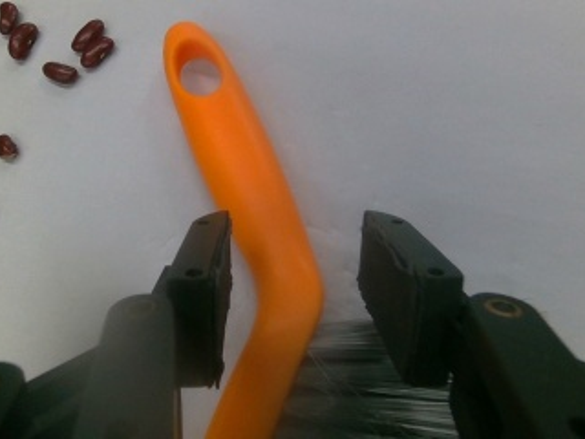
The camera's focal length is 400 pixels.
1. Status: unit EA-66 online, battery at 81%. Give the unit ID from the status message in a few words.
Unit EA-66
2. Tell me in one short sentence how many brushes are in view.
There is one brush in view.
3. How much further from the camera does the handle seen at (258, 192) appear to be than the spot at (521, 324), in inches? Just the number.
1.5
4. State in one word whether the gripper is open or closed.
Open
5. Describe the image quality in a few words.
Slightly soft and grainy
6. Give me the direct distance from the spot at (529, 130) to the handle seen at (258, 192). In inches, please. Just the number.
3.8
